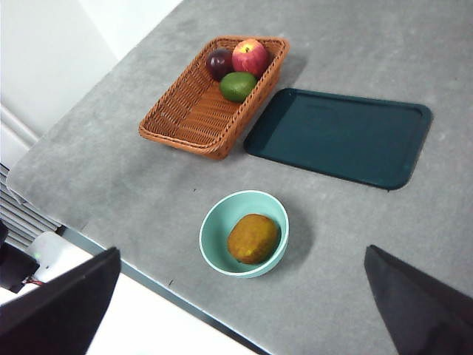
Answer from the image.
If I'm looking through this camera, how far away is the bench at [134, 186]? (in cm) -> 61.3 cm
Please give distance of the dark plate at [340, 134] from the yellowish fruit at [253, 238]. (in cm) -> 23.0 cm
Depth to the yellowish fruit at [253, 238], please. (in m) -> 0.425 m
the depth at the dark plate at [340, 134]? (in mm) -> 532 mm
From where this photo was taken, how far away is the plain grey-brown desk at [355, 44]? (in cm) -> 65.6 cm
